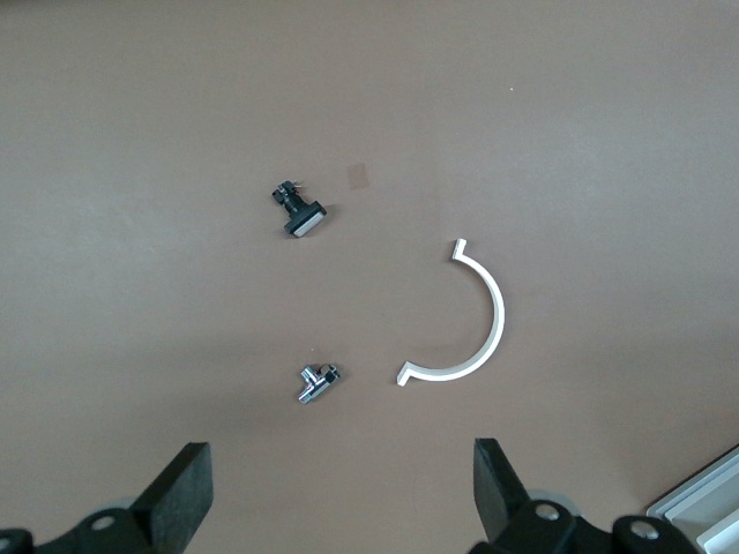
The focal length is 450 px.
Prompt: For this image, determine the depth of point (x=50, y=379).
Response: 577 mm

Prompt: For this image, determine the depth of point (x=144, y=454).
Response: 581 mm

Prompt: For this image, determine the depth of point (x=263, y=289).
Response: 563 mm

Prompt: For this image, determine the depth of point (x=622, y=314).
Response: 555 mm

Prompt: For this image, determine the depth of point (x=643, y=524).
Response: 94 mm

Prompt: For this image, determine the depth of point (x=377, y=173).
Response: 550 mm

